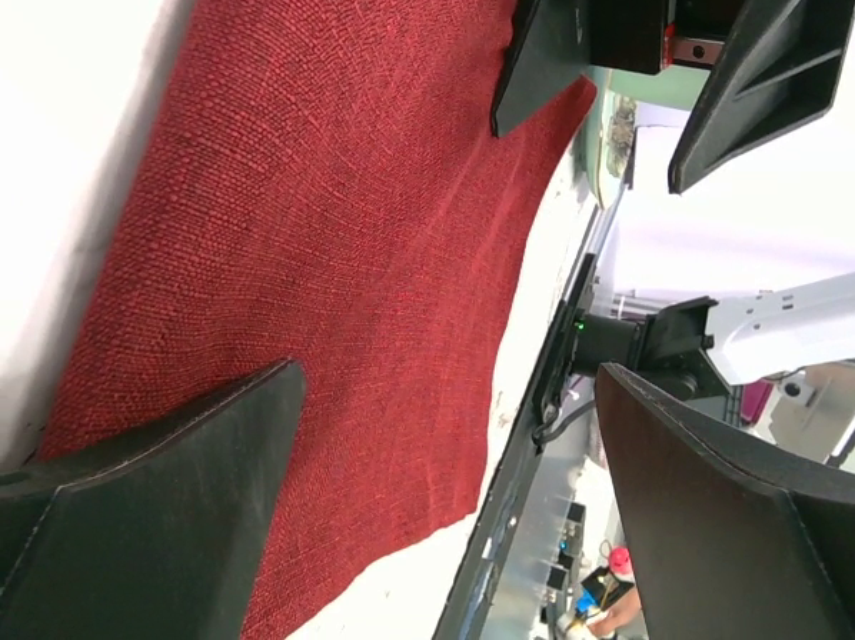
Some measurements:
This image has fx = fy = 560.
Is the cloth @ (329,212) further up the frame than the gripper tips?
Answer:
Yes.
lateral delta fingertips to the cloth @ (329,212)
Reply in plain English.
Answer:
The lateral shift required before the jaws line up with the cloth @ (329,212) is 2.9 cm to the left.
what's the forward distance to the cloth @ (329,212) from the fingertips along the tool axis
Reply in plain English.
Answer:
In the pointing direction, the distance still to close between the jaws and the cloth @ (329,212) is 3.3 cm.
